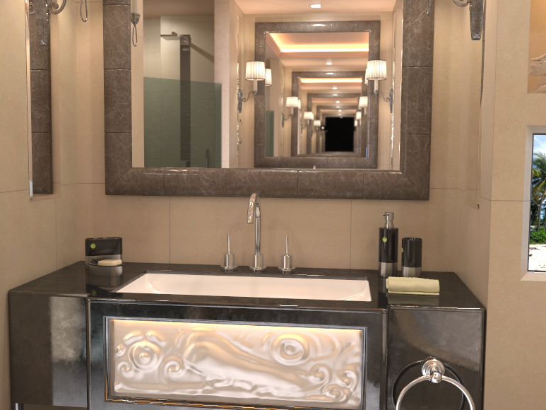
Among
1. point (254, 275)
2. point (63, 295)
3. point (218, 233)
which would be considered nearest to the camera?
point (63, 295)

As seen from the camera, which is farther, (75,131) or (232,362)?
(75,131)

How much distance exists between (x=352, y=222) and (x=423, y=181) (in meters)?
0.27

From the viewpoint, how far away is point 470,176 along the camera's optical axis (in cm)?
186

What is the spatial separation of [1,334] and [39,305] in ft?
0.44

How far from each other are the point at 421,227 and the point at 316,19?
0.79 meters

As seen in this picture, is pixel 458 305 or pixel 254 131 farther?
pixel 254 131

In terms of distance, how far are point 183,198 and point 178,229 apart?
4.5 inches

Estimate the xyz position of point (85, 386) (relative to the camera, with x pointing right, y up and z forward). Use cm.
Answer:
(-53, -52, 179)

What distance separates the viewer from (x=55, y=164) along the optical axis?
2069 millimetres

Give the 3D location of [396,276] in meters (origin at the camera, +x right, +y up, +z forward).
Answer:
(0.40, -0.23, 2.03)

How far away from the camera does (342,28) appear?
82.1 inches

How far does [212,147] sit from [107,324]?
28.9 inches

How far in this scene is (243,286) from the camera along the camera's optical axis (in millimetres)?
2080

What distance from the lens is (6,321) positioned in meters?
1.80

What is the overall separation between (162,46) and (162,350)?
1.04 metres

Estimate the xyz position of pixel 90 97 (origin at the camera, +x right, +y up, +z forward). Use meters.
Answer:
(-0.65, 0.38, 2.23)

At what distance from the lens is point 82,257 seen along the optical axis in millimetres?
2285

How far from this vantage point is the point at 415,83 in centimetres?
205

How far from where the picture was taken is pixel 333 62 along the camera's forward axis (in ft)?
6.89

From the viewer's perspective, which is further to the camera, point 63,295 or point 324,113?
point 324,113

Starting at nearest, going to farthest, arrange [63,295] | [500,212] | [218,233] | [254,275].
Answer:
[500,212] → [63,295] → [254,275] → [218,233]

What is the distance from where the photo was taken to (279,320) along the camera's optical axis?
1656 millimetres
